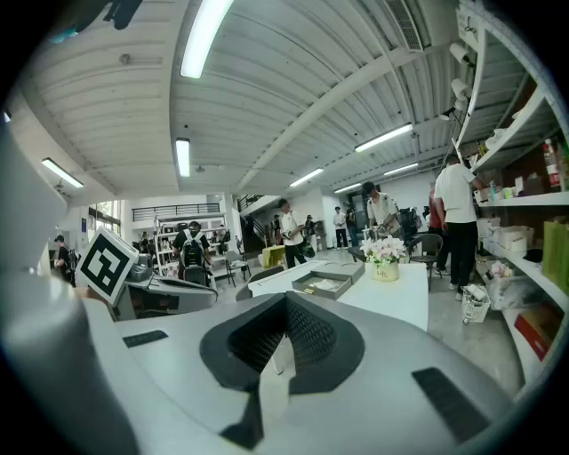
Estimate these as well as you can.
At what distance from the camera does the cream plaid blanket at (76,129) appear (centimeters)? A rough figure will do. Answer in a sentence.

I don't see any cream plaid blanket in this image.

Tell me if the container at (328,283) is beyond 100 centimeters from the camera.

no

